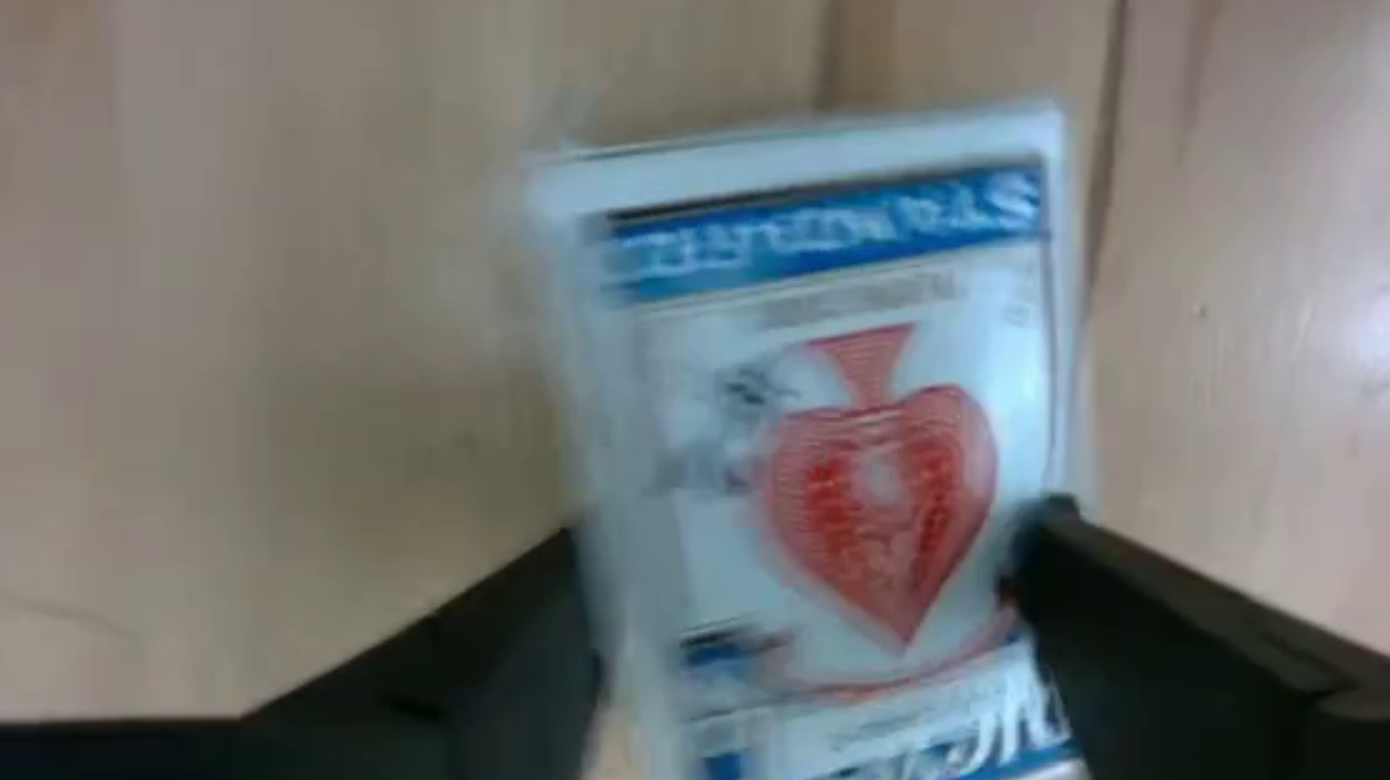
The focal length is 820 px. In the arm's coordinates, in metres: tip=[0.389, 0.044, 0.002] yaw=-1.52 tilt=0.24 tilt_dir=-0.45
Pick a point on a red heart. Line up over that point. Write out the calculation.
Red heart: pixel (876, 488)
Where the gripper would land: (834, 546)
Offset right in the picture ≈ 0.003 m
Offset up in the picture ≈ 0.011 m
Picture right, in the arm's axes = (cos(yaw), sin(yaw)) = (cos(-1.52), sin(-1.52)) = (0.051, -0.999)
Picture up, in the arm's axes = (-sin(yaw), cos(yaw)) = (0.999, 0.051)
Move = offset right × picture right + offset up × picture up = 0.003 × (0.051, -0.999) + 0.011 × (0.999, 0.051) = (0.011, -0.002) m
New position = tip + move = (0.389, 0.044) + (0.011, -0.002) = (0.400, 0.042) m
Length of the move = √(0.011² + (-0.002)²) = 0.011 m
Already lined up (within 0.02 m)? 0.011 < 0.02, so yes
